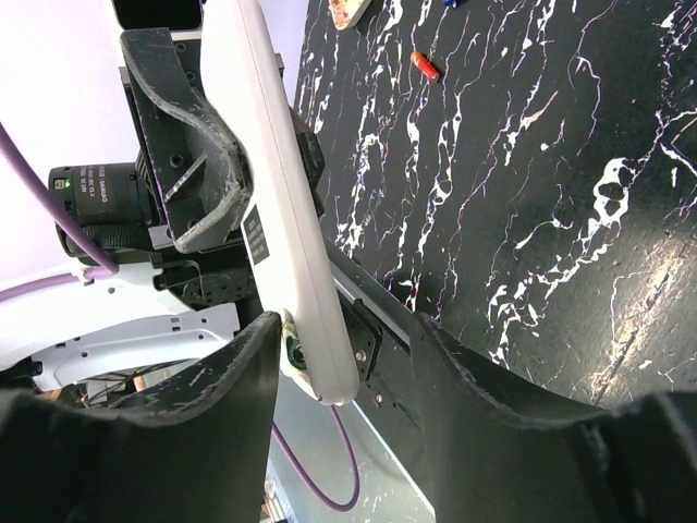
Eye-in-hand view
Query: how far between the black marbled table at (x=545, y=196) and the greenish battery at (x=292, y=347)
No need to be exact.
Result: Estimated: 26 centimeters.
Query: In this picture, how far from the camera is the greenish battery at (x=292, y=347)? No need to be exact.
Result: That's 14 centimeters.
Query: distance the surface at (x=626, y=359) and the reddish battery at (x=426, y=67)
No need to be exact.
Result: About 31 centimeters apart.
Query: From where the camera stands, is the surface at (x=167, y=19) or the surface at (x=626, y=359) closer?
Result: The surface at (x=167, y=19) is closest.
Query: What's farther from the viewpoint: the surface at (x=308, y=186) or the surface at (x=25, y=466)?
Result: I'd go with the surface at (x=308, y=186).
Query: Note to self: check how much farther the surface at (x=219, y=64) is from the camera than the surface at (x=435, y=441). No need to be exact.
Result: 3 centimeters farther.
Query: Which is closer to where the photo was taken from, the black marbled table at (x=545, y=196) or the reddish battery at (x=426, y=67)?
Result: The black marbled table.
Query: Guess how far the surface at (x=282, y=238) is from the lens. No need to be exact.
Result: It's 13 centimeters away.
